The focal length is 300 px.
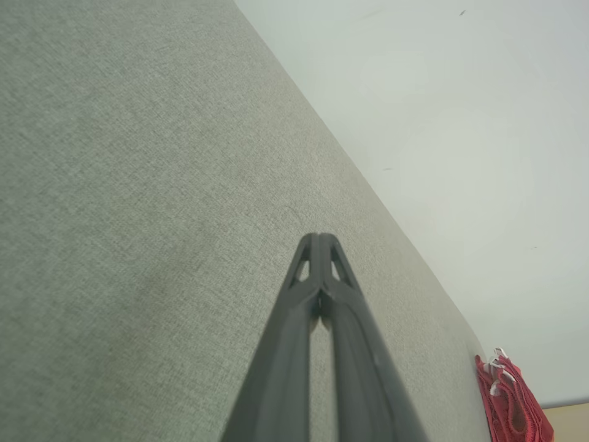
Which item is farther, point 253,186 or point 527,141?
point 527,141

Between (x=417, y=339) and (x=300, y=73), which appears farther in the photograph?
(x=300, y=73)

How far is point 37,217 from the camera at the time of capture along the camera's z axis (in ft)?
0.402

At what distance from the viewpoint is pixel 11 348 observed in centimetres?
10.1

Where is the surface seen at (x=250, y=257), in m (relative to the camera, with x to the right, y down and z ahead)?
(-0.030, 0.025, 0.200)

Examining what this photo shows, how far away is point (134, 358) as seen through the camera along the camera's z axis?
129 mm

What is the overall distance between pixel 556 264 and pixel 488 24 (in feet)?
1.984

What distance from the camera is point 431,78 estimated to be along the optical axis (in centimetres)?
53.8

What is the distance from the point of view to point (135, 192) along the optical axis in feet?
0.518

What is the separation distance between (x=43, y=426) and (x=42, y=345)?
0.028 metres

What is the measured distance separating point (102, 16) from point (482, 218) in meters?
0.754

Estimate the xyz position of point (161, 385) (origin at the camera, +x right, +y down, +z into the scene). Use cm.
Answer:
(-6.1, 7.5, 13.2)

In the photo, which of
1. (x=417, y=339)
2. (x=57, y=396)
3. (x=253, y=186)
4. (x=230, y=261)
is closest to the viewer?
(x=57, y=396)

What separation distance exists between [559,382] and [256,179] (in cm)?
137.5

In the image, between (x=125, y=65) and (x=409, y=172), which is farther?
(x=409, y=172)

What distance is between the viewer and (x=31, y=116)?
0.135 metres

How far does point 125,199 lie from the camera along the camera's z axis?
0.500 ft

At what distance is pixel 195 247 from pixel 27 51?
0.413 ft

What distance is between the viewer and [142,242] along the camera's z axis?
0.495 ft

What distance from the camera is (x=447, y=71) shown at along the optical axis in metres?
0.525

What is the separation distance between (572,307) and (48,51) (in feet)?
3.799

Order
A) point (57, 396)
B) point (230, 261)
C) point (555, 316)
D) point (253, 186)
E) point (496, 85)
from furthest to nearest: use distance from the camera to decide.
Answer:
point (555, 316) > point (496, 85) > point (253, 186) > point (230, 261) > point (57, 396)

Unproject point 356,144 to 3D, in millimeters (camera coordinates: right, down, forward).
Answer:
(131, -162, 630)
